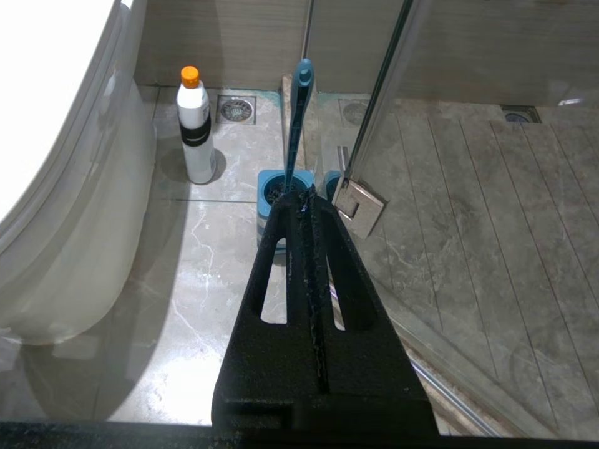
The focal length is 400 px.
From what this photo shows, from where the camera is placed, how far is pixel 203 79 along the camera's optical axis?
37.06 inches

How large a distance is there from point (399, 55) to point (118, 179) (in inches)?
18.90

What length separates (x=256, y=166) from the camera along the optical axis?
2.882 feet

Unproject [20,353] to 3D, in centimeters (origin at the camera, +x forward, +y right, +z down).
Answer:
(62.7, -47.1, 21.8)

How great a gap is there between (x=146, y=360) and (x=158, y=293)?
118 mm

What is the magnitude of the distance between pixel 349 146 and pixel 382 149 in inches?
2.40

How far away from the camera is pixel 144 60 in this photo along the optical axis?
88.4 centimetres

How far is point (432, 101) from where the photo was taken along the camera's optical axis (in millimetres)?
363

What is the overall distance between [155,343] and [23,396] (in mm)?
221

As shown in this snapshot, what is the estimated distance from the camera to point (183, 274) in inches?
28.77

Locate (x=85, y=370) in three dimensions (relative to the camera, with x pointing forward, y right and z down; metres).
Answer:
(0.630, -0.357, 0.243)

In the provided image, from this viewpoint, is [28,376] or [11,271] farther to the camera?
[28,376]

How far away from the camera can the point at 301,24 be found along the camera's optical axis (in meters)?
0.853

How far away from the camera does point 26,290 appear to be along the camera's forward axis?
409 millimetres

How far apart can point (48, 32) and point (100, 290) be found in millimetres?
388

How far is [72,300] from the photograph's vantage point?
1.849 ft

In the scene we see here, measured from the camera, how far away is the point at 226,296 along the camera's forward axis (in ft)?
2.388

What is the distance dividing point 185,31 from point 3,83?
501 millimetres

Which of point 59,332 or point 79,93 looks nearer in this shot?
point 79,93

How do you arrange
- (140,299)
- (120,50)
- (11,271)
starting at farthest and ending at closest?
1. (140,299)
2. (120,50)
3. (11,271)

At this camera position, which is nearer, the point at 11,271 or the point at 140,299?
the point at 11,271

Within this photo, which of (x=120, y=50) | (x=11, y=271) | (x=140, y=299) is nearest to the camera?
(x=11, y=271)

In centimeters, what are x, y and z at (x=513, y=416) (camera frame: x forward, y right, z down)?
(63.0, 32.2, 29.1)
